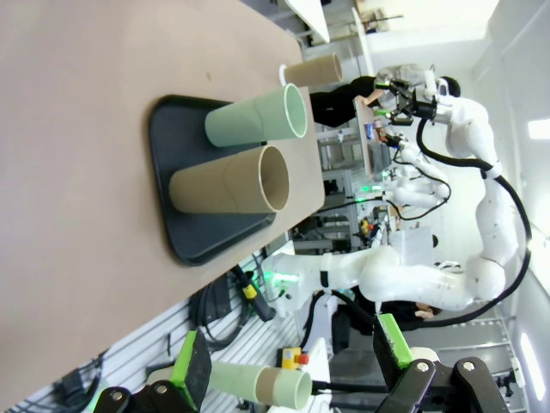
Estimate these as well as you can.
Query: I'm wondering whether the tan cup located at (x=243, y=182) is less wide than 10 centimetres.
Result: yes
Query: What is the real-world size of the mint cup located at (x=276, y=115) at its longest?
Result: 17.1 centimetres
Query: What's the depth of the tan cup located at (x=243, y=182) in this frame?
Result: 36.1 centimetres
